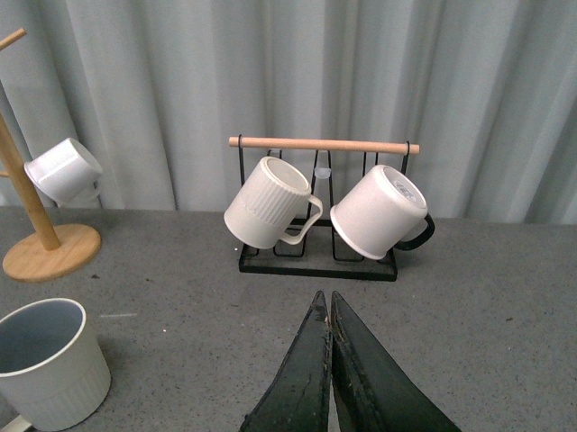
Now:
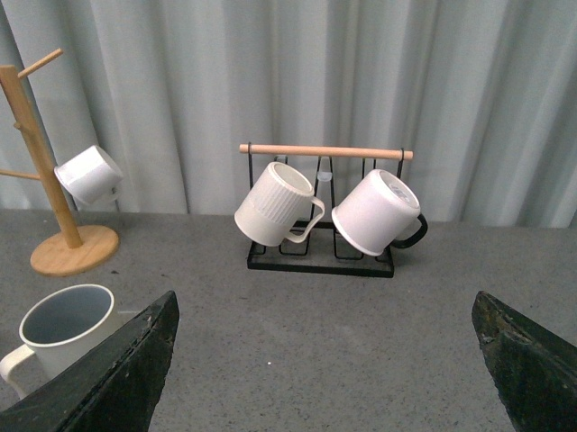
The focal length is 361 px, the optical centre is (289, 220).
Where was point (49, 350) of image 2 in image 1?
[9, 380]
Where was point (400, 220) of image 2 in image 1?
[405, 222]
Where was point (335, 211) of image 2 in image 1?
[334, 211]
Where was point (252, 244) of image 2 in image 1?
[244, 246]
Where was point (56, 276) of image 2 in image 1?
[30, 282]
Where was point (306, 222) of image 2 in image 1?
[302, 221]
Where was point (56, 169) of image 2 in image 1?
[26, 165]
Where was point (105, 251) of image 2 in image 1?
[85, 253]
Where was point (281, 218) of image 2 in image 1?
[275, 218]
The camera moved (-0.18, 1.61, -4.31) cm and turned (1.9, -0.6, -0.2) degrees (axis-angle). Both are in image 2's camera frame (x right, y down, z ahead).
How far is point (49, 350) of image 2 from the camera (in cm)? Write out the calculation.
Same point in image 1: (9, 380)
Lens distortion: small
With the camera's turn undone = (9, 380) rotated by (-1.9, 0.6, 0.2) degrees = (10, 392)
Disparity in y = 392 − 350 = 42 px
Pixels from centre = 392 − 220 = 172 px
Depth = (focal length × move down − pixels from centre × move ahead) ÷ disparity = (361 × 1.61 − 172 × (-4.31)) ÷ 42 = (581.21 − (-741.32)) ÷ 42 = 1322.53 ÷ 42 = 31.5 cm
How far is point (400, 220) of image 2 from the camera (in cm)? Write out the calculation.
Same point in image 1: (405, 222)
Lens distortion: small
With the camera's turn undone = (405, 222) rotated by (-1.9, 0.6, 0.2) degrees = (409, 234)
Disparity in y = 234 − 220 = 14 px
Pixels from centre = 234 − 220 = 14 px
Depth = (focal length × move down − pixels from centre × move ahead) ÷ disparity = (361 × 1.61 − 14 × (-4.31)) ÷ 14 = (581.21 − (-60.34)) ÷ 14 = 641.55 ÷ 14 = 45.8 cm
